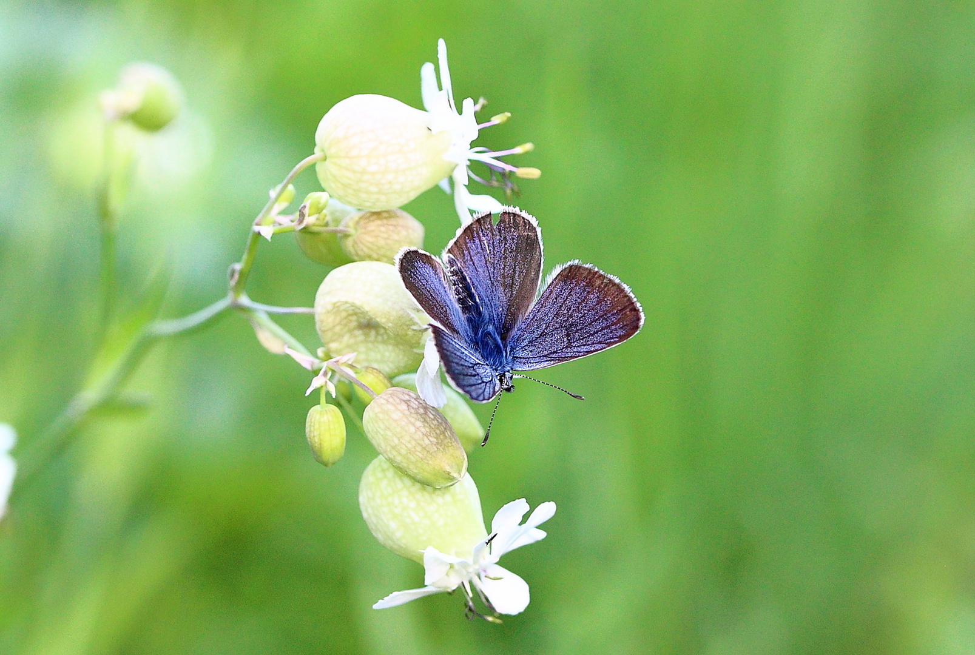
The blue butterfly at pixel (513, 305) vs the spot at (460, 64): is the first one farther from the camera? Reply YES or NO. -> NO.
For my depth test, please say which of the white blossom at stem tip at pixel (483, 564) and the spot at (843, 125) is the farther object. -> The spot at (843, 125).
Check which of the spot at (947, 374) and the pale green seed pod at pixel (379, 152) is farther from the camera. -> The spot at (947, 374).
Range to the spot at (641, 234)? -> 179 mm.
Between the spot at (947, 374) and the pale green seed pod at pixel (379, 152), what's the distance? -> 95 mm.
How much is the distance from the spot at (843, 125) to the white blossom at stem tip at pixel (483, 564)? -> 94 mm.
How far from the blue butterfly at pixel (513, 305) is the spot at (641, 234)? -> 56 mm.
